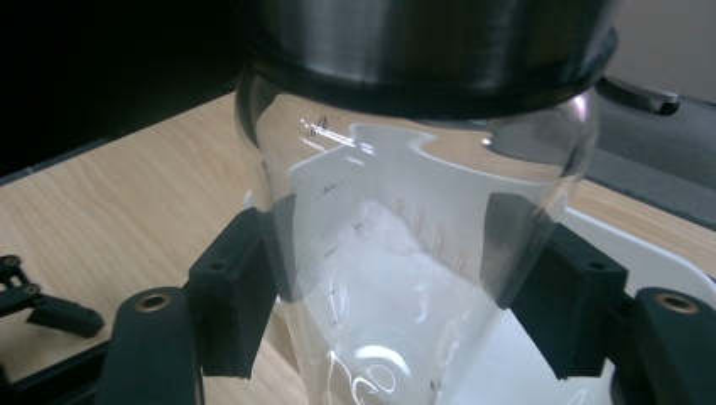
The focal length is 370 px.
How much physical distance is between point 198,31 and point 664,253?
72.7 centimetres

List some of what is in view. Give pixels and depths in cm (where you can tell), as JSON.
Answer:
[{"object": "clear glass jar", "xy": [414, 253]}, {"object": "metal lid band", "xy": [423, 51]}, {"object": "white tub", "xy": [625, 253], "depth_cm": 20.3}]

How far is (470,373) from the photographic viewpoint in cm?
23.5

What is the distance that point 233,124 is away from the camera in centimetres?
45.8

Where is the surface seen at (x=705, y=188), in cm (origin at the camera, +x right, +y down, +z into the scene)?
(121.1, -4.9, 127.1)

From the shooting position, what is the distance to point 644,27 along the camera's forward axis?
1182mm

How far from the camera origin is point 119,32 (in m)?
0.557

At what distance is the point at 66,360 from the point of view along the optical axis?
0.231 metres

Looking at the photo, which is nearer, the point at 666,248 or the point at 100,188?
the point at 666,248

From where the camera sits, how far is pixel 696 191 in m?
1.262

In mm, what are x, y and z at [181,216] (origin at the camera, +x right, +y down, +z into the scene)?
(-164, 14, 341)

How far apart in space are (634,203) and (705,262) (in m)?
0.073

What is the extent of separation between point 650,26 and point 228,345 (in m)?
1.575

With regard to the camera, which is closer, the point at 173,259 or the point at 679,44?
the point at 173,259

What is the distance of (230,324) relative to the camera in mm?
70

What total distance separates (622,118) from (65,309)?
6.449 ft

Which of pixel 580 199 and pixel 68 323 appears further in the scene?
pixel 580 199

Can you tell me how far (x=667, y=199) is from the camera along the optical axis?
1232 mm
